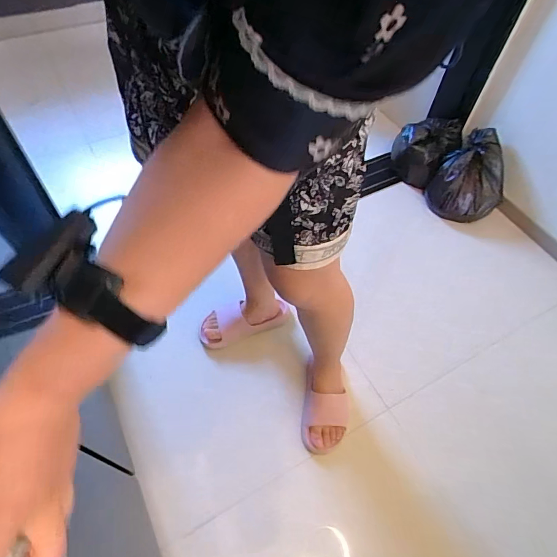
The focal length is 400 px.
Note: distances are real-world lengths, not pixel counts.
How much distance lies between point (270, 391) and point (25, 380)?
82.9 centimetres

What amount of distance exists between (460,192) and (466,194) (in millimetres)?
20

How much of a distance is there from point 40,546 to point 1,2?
2307mm

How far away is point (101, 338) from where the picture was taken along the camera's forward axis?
245mm

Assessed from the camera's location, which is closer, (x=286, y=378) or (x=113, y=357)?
(x=113, y=357)

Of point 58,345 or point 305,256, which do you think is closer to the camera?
point 58,345

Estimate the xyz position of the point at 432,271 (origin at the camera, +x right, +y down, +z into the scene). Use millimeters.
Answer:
(546, -25, 1409)

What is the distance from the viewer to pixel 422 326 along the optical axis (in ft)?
4.529

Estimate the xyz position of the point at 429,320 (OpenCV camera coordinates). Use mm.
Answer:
(523, 145, 1370)

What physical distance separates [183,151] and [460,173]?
4.311ft

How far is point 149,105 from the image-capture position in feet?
1.792

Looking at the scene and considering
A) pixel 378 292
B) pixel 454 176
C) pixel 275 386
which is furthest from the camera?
pixel 378 292

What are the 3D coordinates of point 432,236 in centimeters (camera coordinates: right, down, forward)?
(55.8, -15.2, 143.4)

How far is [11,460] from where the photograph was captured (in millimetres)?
230

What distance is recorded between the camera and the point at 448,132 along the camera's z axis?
151.7cm

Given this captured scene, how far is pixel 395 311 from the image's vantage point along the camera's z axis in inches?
57.75

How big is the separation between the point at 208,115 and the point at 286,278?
43.4 centimetres

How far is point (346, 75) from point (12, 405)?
0.870 feet

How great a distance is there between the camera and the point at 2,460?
0.228 m

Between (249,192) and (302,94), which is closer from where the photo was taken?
(302,94)

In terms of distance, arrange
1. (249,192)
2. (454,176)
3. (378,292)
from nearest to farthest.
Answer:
(249,192), (454,176), (378,292)

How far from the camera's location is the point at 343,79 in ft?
0.676

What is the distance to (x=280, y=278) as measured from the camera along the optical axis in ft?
2.176
